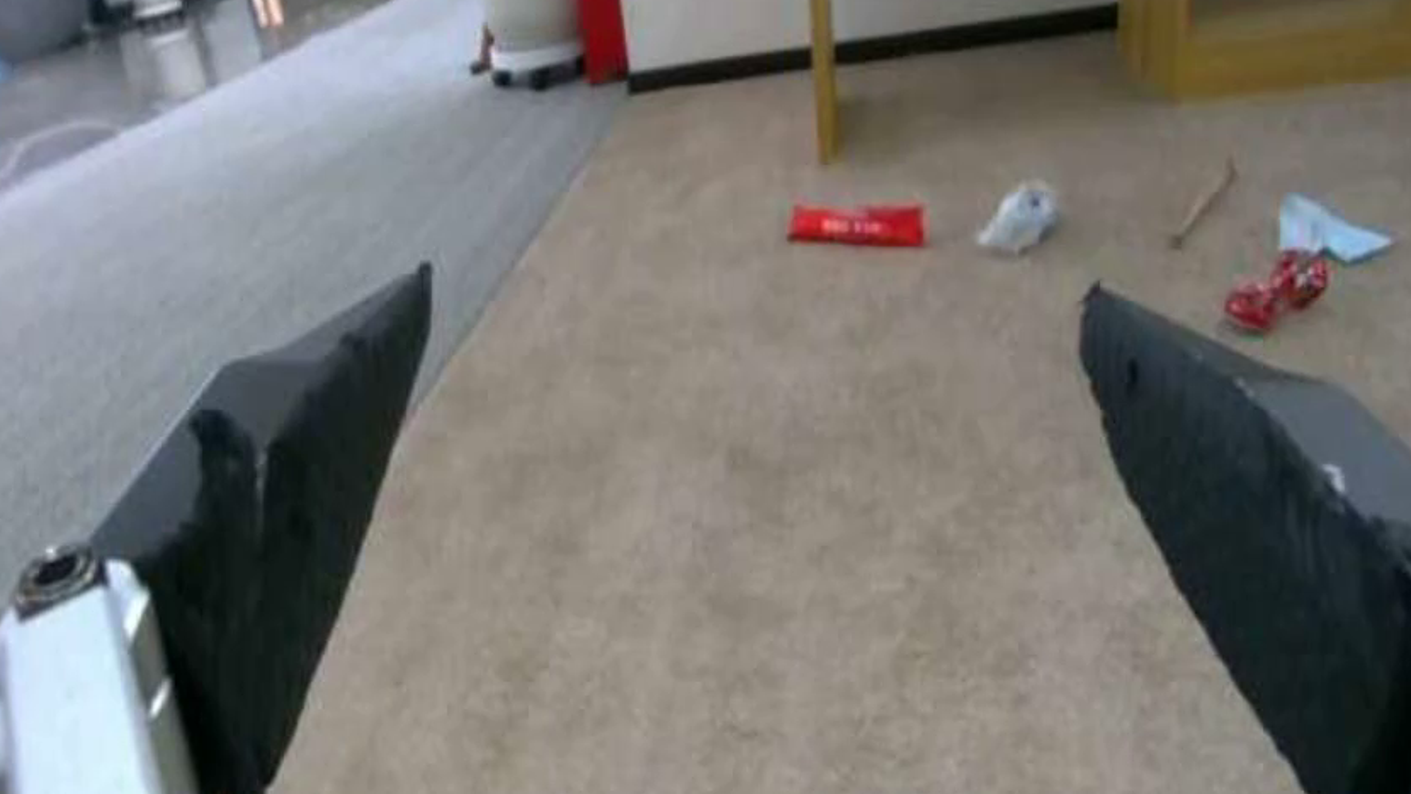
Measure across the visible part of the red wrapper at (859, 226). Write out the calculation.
Real size: about 21.0 cm
Edges: (791, 226), (923, 226)
Apparent size = 923 - 791 = 132 px
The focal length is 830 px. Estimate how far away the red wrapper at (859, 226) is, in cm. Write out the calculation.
Distance from the camera = focal length * real size / apparent size = 830 * 21.0 / 132 = 132.0 cm
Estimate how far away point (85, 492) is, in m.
1.132
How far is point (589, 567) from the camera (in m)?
0.861
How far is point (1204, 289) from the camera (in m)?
1.059
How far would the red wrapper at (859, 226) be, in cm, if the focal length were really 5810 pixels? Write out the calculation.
Distance from the camera = focal length * real size / apparent size = 5810 * 21.0 / 132 = 924.3 cm
